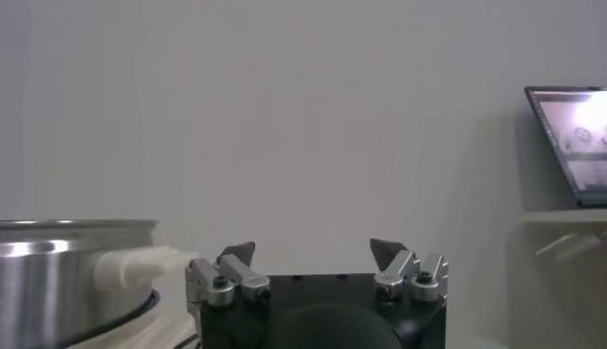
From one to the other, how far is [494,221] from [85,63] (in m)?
0.865

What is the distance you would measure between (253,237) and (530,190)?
23.25 inches

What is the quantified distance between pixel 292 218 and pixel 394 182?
0.718ft

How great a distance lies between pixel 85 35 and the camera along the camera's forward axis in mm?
595

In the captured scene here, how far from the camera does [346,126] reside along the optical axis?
0.644 m

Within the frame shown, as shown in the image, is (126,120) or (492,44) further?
(492,44)

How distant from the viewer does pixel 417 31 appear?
691 mm

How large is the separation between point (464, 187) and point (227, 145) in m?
0.493

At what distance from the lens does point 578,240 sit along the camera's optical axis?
20.69 inches

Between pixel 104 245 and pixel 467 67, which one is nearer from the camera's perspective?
pixel 104 245

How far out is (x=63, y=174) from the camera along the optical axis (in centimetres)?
55.8

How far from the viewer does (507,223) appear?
2.141 ft

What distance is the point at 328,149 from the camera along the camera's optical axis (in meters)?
0.634

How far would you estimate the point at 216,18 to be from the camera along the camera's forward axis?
2.060 feet

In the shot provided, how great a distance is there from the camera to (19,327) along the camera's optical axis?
0.179 metres

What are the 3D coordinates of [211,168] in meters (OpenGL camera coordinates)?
(-0.184, 0.019, -0.601)

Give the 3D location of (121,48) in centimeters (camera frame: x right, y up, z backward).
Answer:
(-35.4, 24.7, -59.7)

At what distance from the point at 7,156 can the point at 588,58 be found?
121.0 centimetres

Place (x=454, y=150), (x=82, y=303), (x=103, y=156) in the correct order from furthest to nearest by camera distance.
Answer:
(x=454, y=150), (x=103, y=156), (x=82, y=303)

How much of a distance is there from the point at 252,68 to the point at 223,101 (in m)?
0.089

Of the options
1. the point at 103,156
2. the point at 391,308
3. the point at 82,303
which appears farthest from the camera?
the point at 103,156

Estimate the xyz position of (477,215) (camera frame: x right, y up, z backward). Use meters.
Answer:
(0.354, -0.078, -0.649)
